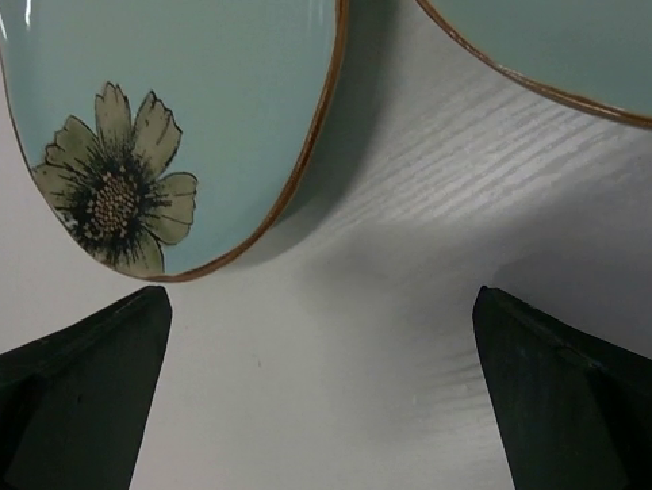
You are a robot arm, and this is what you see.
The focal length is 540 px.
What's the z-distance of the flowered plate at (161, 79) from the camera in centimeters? 20.9
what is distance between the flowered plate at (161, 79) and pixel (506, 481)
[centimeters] 18.6
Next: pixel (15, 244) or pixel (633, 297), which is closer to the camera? pixel (633, 297)
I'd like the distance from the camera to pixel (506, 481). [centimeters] 15.5
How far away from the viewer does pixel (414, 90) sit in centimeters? 15.0
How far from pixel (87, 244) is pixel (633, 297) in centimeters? 20.1
